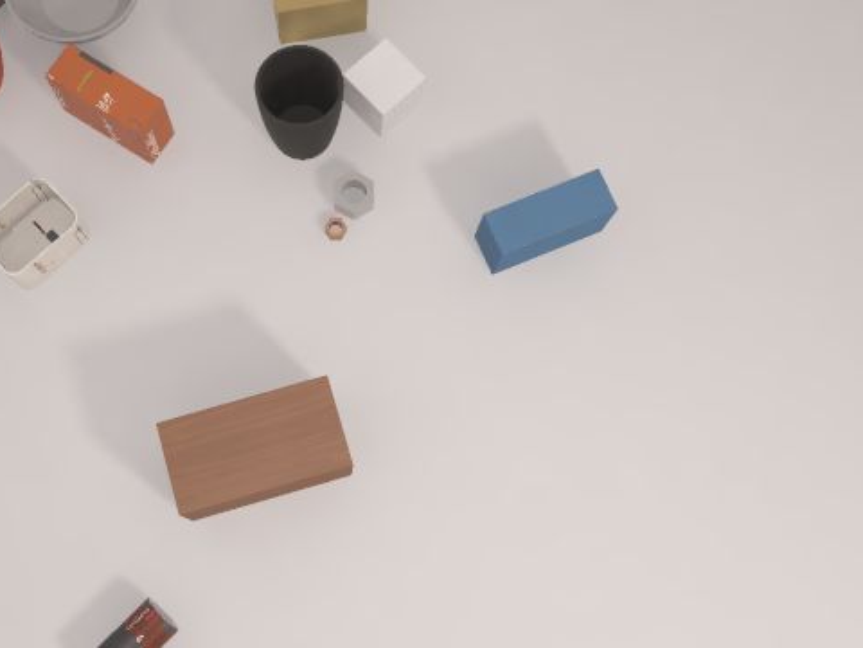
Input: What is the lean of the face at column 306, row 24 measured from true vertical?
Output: approximately 0 degrees
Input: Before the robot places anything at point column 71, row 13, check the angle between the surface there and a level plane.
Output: approximately 0 degrees
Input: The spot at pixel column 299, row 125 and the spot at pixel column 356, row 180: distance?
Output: approximately 8.4 cm
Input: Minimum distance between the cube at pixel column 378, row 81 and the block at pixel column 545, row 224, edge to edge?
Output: approximately 11.3 cm
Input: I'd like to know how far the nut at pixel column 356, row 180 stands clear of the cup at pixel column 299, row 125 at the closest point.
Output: approximately 2.8 cm
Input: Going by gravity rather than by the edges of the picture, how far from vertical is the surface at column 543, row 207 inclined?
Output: approximately 90 degrees
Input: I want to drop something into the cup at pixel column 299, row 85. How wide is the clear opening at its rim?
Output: approximately 6.1 cm
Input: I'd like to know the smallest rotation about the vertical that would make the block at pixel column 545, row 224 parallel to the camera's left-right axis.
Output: approximately 24 degrees
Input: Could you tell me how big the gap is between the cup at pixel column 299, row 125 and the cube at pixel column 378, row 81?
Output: approximately 1.1 cm
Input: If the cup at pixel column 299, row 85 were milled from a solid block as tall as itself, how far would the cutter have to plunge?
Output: approximately 8.3 cm
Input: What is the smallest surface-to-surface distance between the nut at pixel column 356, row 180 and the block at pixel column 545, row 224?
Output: approximately 8.5 cm
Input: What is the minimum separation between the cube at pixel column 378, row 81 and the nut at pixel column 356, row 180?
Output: approximately 4.1 cm
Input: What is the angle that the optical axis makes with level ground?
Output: approximately 76 degrees
